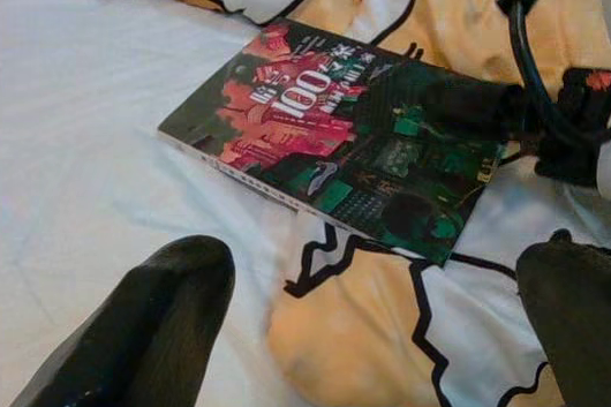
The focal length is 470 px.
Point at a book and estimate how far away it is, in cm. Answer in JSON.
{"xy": [312, 117], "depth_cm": 30.5}
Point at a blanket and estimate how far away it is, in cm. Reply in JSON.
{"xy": [376, 330], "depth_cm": 22.4}
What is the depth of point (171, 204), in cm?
26.9
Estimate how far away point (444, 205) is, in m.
0.268
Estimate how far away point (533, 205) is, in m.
0.285
